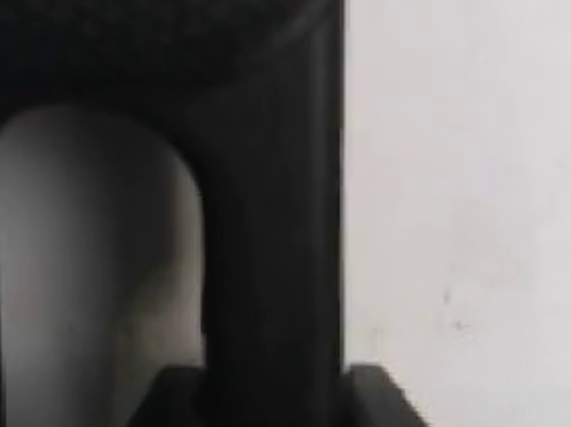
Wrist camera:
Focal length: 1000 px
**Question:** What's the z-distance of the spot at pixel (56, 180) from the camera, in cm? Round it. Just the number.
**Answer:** 13

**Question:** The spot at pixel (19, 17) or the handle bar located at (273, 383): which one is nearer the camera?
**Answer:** spot at pixel (19, 17)

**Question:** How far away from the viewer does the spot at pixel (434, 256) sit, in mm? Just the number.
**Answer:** 138

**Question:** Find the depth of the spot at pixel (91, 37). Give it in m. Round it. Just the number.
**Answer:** 0.07

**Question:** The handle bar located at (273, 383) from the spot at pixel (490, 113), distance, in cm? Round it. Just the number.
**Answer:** 6

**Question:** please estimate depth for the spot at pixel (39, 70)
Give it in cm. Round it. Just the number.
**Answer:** 8

